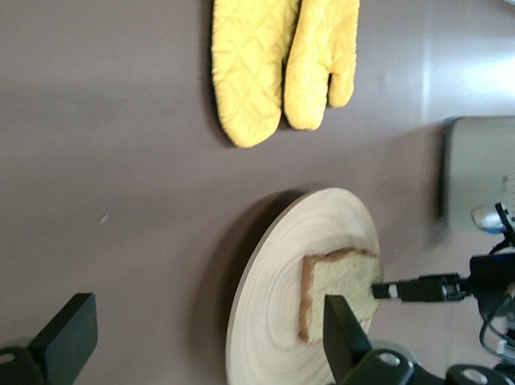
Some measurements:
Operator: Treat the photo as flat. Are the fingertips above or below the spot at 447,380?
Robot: Above.
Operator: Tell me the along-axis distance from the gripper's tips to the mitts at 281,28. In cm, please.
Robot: Approx. 27.7 cm.
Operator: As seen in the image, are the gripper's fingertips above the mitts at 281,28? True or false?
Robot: False.
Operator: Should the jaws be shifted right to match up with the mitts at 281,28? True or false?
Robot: true
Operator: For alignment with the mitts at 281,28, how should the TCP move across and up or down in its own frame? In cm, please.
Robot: Right 6.2 cm; up 19.6 cm.
